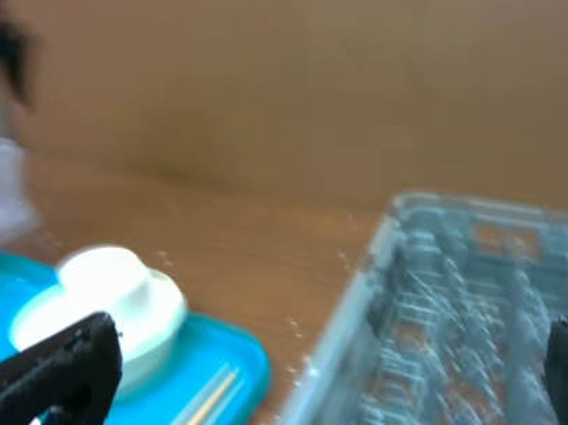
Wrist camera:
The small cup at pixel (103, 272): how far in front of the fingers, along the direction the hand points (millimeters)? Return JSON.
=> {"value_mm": 212}
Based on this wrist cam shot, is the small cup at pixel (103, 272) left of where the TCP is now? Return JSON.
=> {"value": true}
